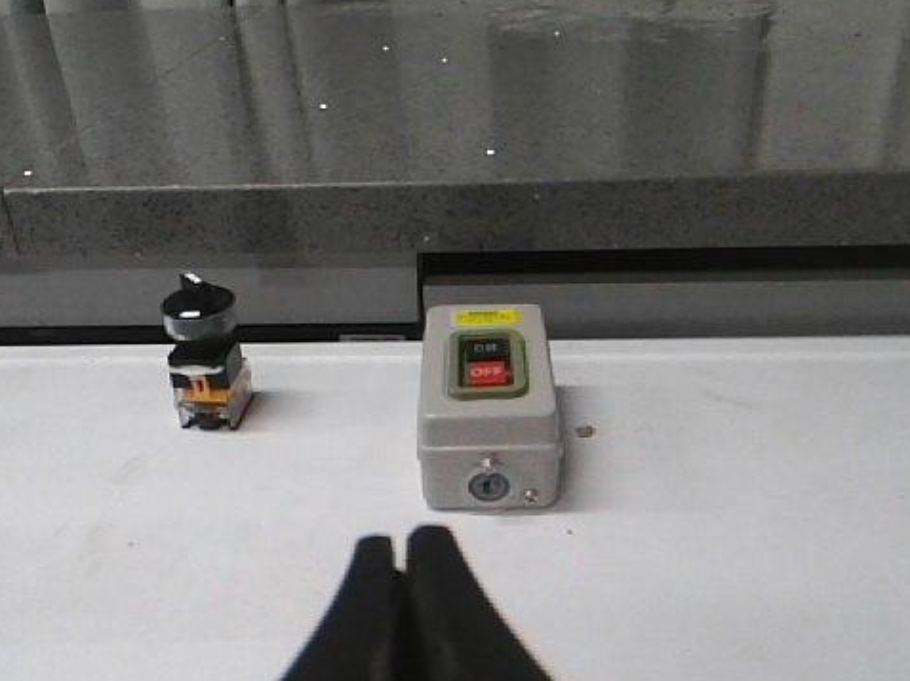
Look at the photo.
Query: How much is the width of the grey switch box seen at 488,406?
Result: 2.2 inches
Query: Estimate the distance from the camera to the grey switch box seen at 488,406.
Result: 14.9 inches
